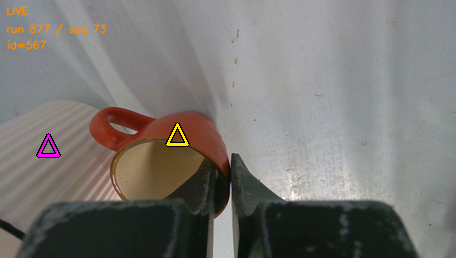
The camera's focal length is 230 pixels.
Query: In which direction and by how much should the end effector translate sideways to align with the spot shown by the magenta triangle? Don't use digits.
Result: Left four inches.
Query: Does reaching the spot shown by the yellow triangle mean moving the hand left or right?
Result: Left.
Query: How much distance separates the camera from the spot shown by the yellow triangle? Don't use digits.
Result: Four inches.
